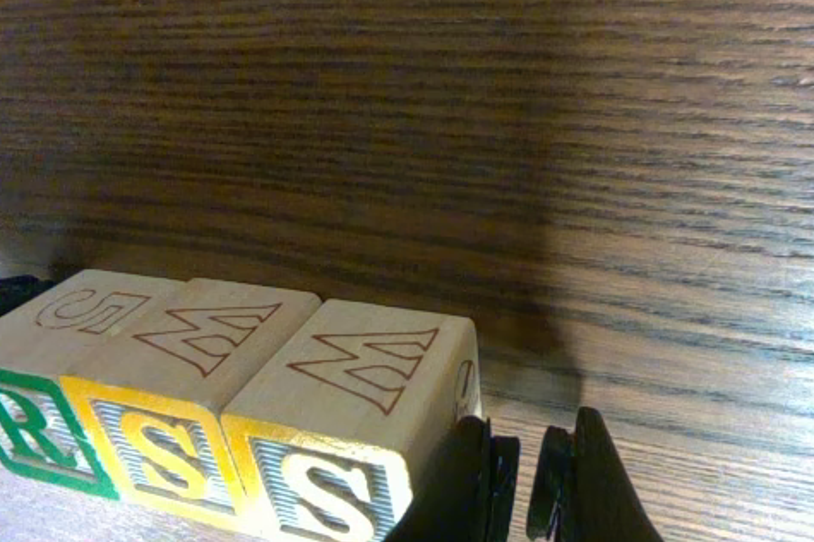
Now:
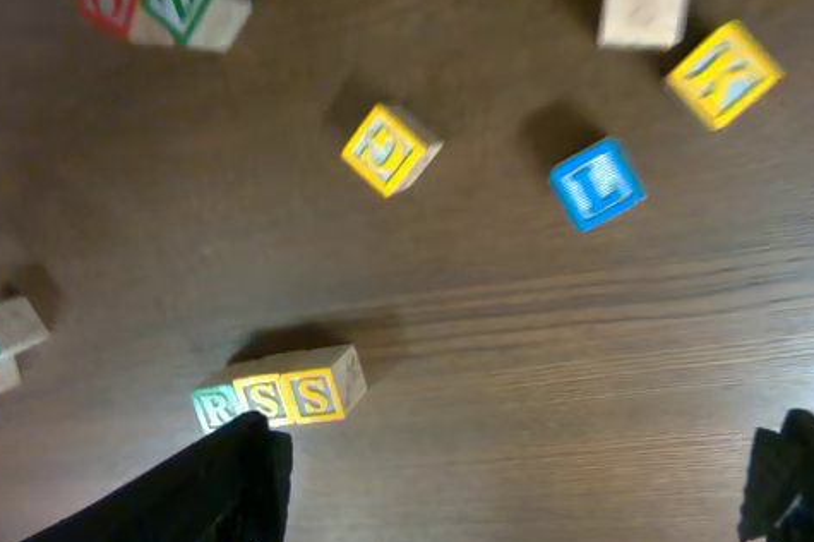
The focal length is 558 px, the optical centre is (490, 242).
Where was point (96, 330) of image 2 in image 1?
out of view
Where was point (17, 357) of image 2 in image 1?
out of view
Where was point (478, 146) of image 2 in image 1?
out of view
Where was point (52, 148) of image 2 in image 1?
out of view
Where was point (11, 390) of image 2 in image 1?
out of view
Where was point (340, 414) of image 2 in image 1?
out of view
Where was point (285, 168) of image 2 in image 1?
out of view
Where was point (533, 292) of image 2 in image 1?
out of view
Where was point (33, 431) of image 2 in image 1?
out of view
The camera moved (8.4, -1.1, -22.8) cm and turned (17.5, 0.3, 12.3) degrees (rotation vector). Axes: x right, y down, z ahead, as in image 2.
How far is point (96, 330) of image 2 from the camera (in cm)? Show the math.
In image 1: out of view, so can't triangulate
Depth by eye ≈ 35.3 cm
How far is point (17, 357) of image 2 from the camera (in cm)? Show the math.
In image 1: out of view, so can't triangulate
Depth by eye ≈ 37.2 cm
